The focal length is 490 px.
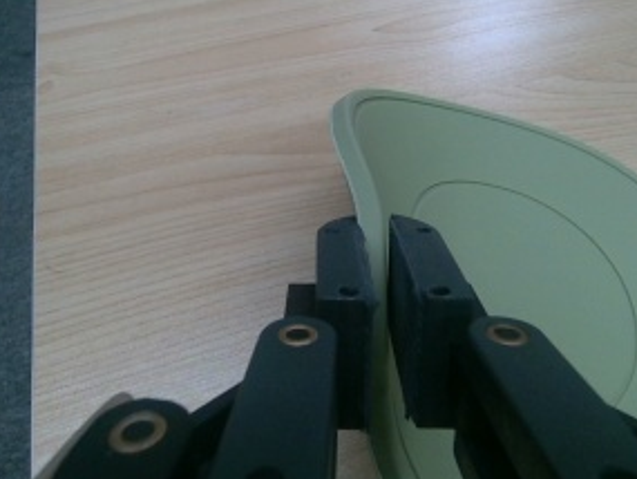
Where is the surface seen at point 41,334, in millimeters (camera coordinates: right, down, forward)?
(-94, 32, 166)

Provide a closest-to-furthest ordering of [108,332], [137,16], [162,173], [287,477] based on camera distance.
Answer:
1. [287,477]
2. [108,332]
3. [162,173]
4. [137,16]

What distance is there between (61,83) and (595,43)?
252 millimetres

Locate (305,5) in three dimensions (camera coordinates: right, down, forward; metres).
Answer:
(-0.007, -0.119, 0.245)

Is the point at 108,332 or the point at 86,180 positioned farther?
the point at 86,180

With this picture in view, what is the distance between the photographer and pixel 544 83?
0.702 ft

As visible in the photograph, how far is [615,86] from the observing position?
0.697 feet

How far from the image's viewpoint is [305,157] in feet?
0.65

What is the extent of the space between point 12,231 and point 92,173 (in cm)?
94.6

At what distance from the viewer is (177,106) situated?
0.701 feet

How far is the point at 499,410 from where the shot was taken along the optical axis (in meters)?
0.06

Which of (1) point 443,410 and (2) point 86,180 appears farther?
(2) point 86,180

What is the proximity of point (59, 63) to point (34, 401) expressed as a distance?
0.16 meters

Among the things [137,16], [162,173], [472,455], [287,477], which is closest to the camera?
[287,477]

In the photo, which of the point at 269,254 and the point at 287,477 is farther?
the point at 269,254

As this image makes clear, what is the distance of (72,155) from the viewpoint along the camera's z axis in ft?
0.67

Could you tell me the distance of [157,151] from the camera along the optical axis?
0.662 feet

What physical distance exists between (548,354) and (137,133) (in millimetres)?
188

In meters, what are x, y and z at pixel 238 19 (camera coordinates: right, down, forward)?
(-0.040, -0.110, 0.241)

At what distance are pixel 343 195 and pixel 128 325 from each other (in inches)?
3.54

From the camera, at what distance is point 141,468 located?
0.05 m

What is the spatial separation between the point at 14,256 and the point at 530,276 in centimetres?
103.8

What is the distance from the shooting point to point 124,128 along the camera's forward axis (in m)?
0.21
